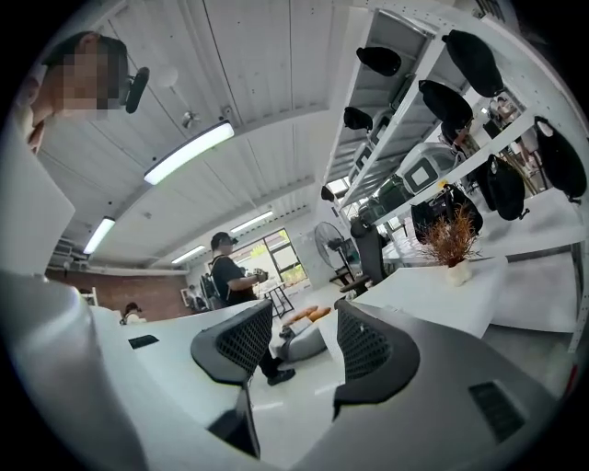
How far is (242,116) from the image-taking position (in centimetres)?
135.6

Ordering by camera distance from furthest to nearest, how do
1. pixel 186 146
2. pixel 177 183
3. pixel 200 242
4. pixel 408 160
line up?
1. pixel 200 242
2. pixel 177 183
3. pixel 186 146
4. pixel 408 160

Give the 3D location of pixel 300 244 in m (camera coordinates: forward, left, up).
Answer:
(4.593, -0.043, -0.289)

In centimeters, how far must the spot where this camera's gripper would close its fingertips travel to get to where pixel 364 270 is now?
143.9

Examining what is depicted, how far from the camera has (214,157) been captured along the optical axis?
1.718 meters

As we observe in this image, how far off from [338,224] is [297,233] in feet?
4.803

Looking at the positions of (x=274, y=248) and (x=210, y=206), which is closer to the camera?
(x=210, y=206)

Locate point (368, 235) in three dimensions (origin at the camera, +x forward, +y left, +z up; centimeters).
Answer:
(119.5, -63.0, 0.5)

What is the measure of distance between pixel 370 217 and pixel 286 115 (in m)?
1.676

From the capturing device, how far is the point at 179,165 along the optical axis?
1210 mm

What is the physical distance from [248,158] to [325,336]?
247.7 centimetres

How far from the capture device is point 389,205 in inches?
41.32

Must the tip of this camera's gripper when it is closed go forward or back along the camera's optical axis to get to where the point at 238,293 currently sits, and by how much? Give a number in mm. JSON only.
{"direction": "forward", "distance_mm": 1092}

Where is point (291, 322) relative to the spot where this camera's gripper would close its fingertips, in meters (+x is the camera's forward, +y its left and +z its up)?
(1.625, 0.102, -1.138)

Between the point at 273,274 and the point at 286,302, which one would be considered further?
the point at 273,274

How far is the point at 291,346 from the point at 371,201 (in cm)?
176.5

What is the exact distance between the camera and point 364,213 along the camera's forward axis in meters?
1.409

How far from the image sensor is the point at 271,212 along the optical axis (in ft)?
11.708

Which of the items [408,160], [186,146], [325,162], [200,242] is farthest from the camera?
[200,242]

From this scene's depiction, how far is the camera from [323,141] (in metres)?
2.191

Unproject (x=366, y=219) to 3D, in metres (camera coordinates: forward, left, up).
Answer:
(1.419, -0.729, 0.175)

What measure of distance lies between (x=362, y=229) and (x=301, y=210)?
376.9cm

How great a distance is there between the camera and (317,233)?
216.8 cm

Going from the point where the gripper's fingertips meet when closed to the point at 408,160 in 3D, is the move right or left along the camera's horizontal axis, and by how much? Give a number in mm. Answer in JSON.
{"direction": "right", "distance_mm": 687}

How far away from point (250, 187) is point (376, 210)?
2457 mm

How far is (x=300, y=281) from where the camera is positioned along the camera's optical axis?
4.436 m

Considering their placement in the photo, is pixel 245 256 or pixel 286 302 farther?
pixel 245 256
